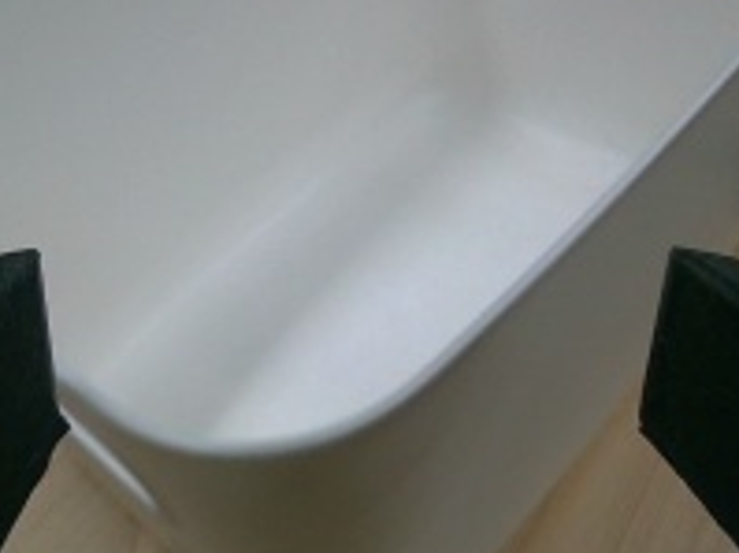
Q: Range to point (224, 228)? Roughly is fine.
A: Looks like 33 cm.
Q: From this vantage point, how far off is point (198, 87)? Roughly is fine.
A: Roughly 30 cm from the viewpoint.
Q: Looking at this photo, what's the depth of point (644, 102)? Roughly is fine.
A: Looks like 34 cm.
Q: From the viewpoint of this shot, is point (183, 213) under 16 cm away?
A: nope
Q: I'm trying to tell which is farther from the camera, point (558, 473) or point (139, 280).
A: Point (139, 280) sits farther back.
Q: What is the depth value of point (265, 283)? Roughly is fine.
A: Close to 33 cm.
